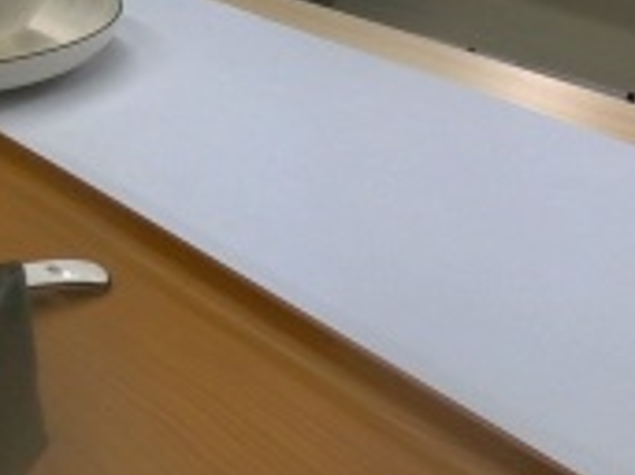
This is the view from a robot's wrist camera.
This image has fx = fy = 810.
Estimate depth: the spot at (76, 436). No need to be exact. Say it as you would aloud.
Twenty-five centimetres.
From the camera, how far is the spot at (536, 131)? No need to be exact. Say it as you would aloud.
Forty-three centimetres.
How far is the spot at (83, 38) from where the picture was taken? No need to be exact. Say it as you would aloud.
Forty-six centimetres.
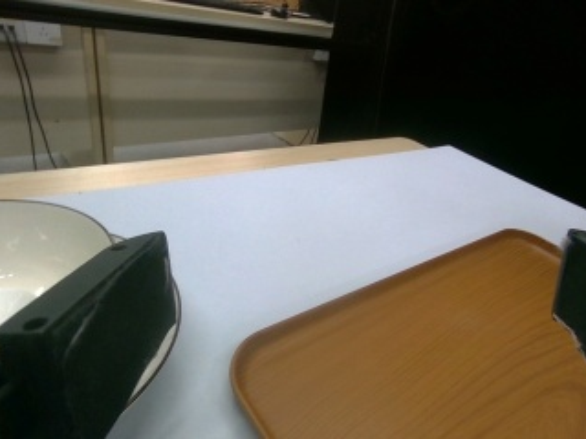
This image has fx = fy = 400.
Estimate depth: the spot at (321, 86). No need to be exact. Say it as you would aloud.
One hundred eighty-eight centimetres.
From the camera, how far is the spot at (303, 260)? No need to be exact. Say it as you would aloud.
Thirty-four centimetres.
How far is the spot at (257, 85) from where the picture was taken? No need to be exact. Say it as you would aloud.
One hundred sixty-six centimetres.
